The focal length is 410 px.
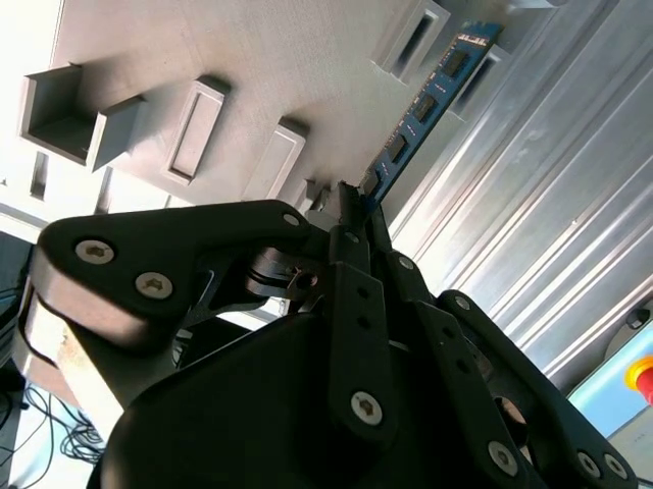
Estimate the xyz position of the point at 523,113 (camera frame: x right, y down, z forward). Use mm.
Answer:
(111, -71, 224)

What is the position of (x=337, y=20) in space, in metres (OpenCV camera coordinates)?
(0.006, -0.108, 0.197)

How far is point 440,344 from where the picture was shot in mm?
89

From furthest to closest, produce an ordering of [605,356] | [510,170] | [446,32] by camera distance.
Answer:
[605,356] > [510,170] > [446,32]

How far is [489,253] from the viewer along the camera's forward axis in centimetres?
27.0

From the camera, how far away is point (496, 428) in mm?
73

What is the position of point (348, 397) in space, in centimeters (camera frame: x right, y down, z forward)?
(0.4, 2.6, 6.7)

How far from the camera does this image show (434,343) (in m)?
0.089

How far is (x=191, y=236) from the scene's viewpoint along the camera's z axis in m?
0.094

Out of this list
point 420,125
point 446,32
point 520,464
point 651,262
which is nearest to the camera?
point 520,464

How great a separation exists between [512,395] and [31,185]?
0.287m

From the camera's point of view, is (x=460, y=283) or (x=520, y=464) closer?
(x=520, y=464)

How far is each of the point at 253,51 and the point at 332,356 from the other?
0.180 m

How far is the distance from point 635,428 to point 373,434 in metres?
0.348

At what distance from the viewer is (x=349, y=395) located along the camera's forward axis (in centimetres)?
6.7

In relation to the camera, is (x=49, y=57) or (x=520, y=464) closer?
(x=520, y=464)

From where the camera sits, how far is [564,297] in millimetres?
287

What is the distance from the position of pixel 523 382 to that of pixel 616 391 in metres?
0.256

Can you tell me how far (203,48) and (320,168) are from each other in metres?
0.087

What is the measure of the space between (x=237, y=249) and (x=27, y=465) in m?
2.167

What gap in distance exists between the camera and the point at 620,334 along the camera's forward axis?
11.50 inches

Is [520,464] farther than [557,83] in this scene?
No

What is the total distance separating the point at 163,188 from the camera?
0.245 metres
